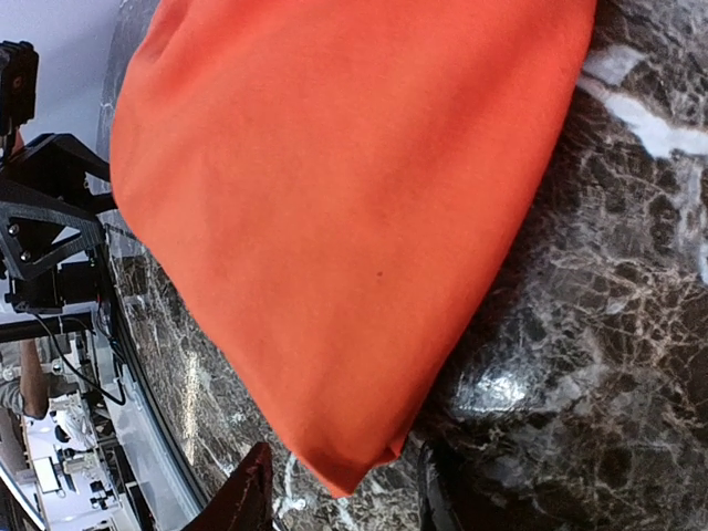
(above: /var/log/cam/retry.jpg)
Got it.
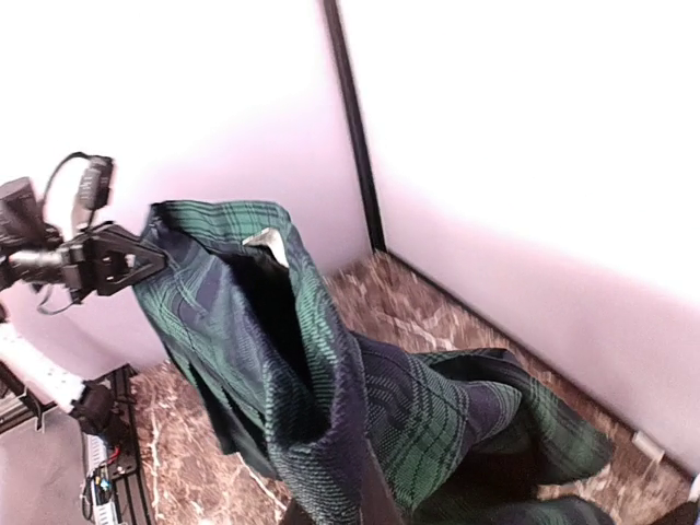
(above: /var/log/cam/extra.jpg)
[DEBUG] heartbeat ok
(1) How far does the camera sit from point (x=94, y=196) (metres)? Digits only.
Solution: 0.317
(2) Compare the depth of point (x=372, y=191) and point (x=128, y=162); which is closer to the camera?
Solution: point (x=128, y=162)
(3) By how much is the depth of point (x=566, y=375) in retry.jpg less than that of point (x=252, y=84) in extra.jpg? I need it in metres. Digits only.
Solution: 0.623
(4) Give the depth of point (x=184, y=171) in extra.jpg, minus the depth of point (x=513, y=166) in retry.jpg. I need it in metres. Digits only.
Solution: 0.631
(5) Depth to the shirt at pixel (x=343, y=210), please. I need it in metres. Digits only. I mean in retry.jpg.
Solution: 0.090
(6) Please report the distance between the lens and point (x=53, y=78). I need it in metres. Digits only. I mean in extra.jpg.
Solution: 0.480
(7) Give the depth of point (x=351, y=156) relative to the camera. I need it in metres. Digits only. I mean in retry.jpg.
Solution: 0.086
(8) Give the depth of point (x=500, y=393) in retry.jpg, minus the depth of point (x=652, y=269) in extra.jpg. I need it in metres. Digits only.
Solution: -0.281
